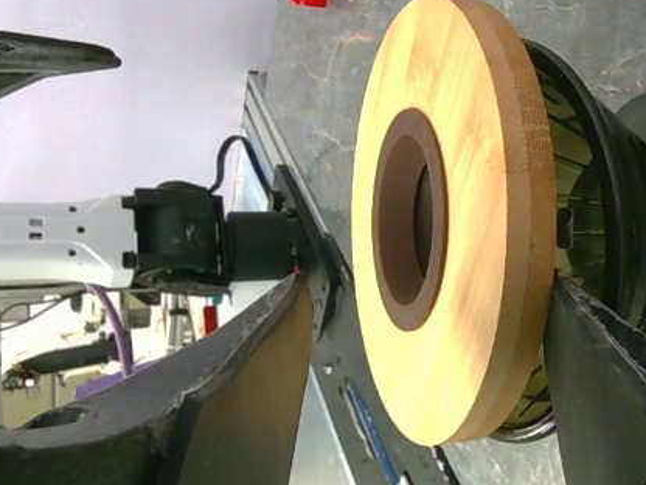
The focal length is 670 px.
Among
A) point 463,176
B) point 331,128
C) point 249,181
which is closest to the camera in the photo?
point 463,176

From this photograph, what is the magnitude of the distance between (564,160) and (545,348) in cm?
4.4

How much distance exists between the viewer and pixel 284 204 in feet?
2.152

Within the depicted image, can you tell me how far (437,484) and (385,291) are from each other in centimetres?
22.9

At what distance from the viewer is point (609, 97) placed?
0.240 meters

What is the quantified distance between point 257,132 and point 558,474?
606 millimetres

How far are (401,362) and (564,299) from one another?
0.075m

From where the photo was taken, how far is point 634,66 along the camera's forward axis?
22.7 centimetres

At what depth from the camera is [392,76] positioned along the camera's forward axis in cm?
19.2

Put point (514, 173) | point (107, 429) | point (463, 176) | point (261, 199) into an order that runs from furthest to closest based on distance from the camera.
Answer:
1. point (261, 199)
2. point (463, 176)
3. point (514, 173)
4. point (107, 429)

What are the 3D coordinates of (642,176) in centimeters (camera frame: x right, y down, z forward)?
(7.9, -1.6, 15.6)

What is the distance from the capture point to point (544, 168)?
5.05 inches

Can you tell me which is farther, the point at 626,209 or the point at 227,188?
the point at 227,188

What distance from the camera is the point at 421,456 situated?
0.403m

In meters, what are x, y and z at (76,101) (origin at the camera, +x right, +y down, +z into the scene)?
(-0.278, -0.163, 0.821)

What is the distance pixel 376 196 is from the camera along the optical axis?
0.671ft

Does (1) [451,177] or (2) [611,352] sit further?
(1) [451,177]

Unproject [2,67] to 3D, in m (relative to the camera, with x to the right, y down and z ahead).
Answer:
(-0.086, -0.048, 0.196)

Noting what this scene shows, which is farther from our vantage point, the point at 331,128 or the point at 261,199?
the point at 261,199

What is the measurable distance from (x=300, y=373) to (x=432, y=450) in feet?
0.907

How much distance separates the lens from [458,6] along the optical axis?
0.493 ft

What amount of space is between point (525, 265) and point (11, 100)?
79.0 centimetres

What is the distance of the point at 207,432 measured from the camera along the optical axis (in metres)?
0.084
